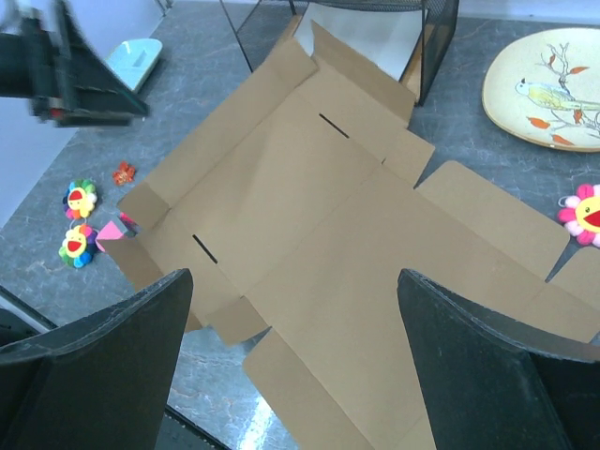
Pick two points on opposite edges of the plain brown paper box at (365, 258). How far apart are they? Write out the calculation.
Physical size ≈ 37.4 cm
Opposite edges: (251, 379), (457, 163)
Size in the image = √((457 − 251)² + (379 − 163)²) = 298 px
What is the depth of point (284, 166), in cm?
55.0
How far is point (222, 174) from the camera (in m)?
0.570
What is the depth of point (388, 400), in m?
0.382
